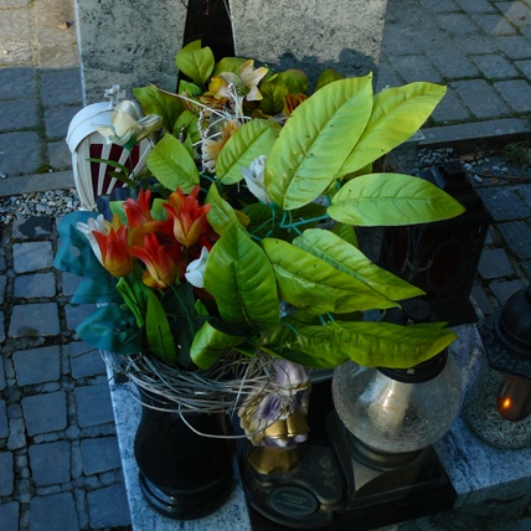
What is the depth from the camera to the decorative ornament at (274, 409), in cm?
126.5
